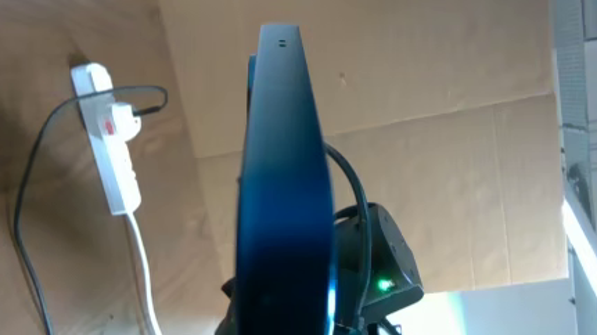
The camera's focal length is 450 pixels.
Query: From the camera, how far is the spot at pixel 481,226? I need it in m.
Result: about 0.996 meters
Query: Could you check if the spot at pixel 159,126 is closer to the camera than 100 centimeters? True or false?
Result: true
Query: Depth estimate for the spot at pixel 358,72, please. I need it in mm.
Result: about 955 millimeters
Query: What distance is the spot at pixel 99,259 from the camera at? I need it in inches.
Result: about 21.9 inches
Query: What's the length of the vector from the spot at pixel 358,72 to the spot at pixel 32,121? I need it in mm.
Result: about 649 millimeters
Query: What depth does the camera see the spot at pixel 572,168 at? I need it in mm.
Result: about 3265 millimeters
